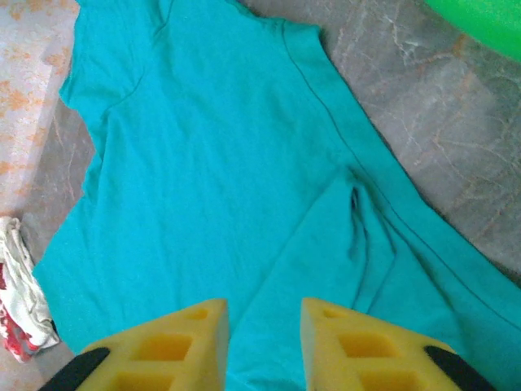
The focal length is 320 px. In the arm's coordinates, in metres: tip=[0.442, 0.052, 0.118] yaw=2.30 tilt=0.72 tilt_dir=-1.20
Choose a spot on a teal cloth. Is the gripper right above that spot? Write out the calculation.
Teal cloth: at (245, 183)
Spot straight below the gripper: (380, 230)
Offset right in the picture ≈ -0.091 m
Offset up in the picture ≈ 0.014 m
Picture right, in the arm's axes = (cos(yaw), sin(yaw)) = (cos(2.30), sin(2.30)) = (-0.666, 0.746)
Picture up, in the arm's axes = (-sin(yaw), cos(yaw)) = (-0.746, -0.666)
Move = offset right × picture right + offset up × picture up = -0.091 × (-0.666, 0.746) + 0.014 × (-0.746, -0.666) = (0.050, -0.077) m
Target = tip + move = (0.442, 0.052) + (0.050, -0.077) = (0.492, -0.025) m
Length of the move = √(0.050² + (-0.077)²) = 0.092 m
Lined up (within 0.02 m)? 0.092 ≥ 0.02, so no
